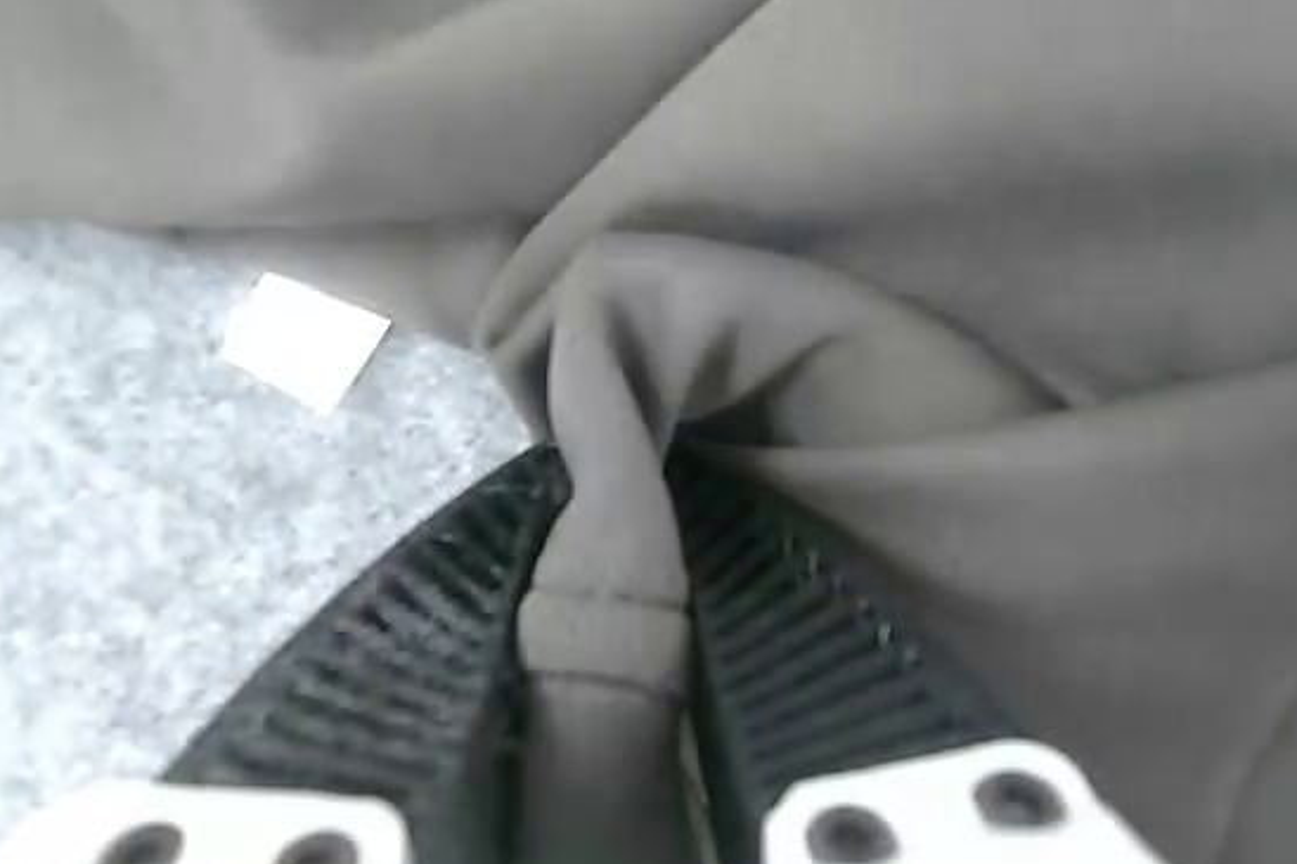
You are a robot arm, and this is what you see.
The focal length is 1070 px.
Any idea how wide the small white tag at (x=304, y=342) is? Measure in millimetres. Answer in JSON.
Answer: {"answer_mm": 15}
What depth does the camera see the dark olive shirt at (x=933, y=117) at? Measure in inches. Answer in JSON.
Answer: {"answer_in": 5.2}
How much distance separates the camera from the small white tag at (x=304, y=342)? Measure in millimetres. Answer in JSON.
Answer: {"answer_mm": 124}
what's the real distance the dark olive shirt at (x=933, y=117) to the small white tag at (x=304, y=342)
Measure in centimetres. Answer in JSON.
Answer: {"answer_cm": 7.9}
